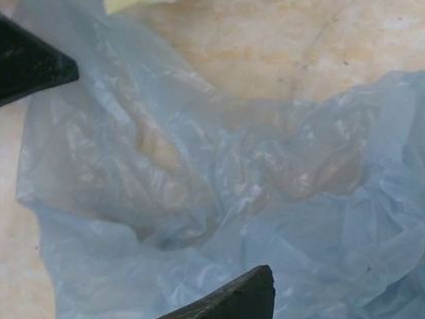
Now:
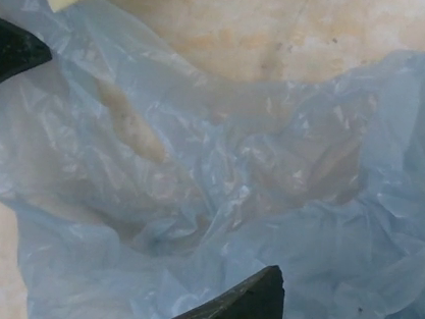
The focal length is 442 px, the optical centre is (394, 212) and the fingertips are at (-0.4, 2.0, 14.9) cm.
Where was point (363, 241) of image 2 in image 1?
[368, 219]
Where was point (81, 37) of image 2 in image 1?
[110, 56]
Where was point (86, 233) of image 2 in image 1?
[104, 230]
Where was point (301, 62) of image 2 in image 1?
[314, 80]
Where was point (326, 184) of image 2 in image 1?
[328, 188]
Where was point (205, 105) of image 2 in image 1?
[220, 117]
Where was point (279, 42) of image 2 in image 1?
[296, 61]
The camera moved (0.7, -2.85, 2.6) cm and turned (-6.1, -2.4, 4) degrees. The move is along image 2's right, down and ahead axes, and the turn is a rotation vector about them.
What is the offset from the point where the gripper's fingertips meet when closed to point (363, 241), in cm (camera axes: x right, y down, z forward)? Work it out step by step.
In image 1: (368, 219)
Lens distortion: small
Without the rotation = (368, 219) rotated by (6.1, 2.4, -4) degrees = (385, 173)
Disparity in y = 173 − 241 = -68 px
Pixels from centre = 173 − 212 = -39 px
Depth = (focal length × move down − pixels from centre × move ahead) ÷ disparity = (442 × (-2.85) − (-39) × 2.6) ÷ (-68) = (-1259.7 − (-101.4)) ÷ (-68) = -1158.3 ÷ (-68) = 17.0 cm
Right of the camera = (x − centre x) × depth ÷ focal length = (363 − 394) × 17.0 ÷ 442 = -1.2 cm
Down from the camera = (y − centre y) × depth ÷ focal length = (241 − 212) × 17.0 ÷ 442 = 1.1 cm
Offset = (right, down, depth) − fingertips = (-1.2, 1.1, 17.0) − (-0.4, 2.0, 14.9) = (-0.8, -0.9, 2.1) cm
If I closed now, would that point be between the fingertips? no
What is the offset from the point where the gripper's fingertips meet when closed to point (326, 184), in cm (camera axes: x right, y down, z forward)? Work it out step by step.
In image 1: (328, 188)
Lens distortion: small
Without the rotation = (328, 188) rotated by (6.1, 2.4, -4) degrees = (343, 145)
Disparity in y = 145 − 184 = -39 px
Pixels from centre = 145 − 212 = -67 px
Depth = (focal length × move down − pixels from centre × move ahead) ÷ disparity = (442 × (-2.85) − (-67) × 2.6) ÷ (-39) = (-1259.7 − (-174.2)) ÷ (-39) = -1085.5 ÷ (-39) = 27.8 cm
Right of the camera = (x − centre x) × depth ÷ focal length = (326 − 394) × 27.8 ÷ 442 = -4.3 cm
Down from the camera = (y − centre y) × depth ÷ focal length = (184 − 212) × 27.8 ÷ 442 = -1.8 cm
Offset = (right, down, depth) − fingertips = (-4.3, -1.8, 27.8) − (-0.4, 2.0, 14.9) = (-3.9, -3.8, 12.9) cm
If I closed now, would that point be between the fingertips? no
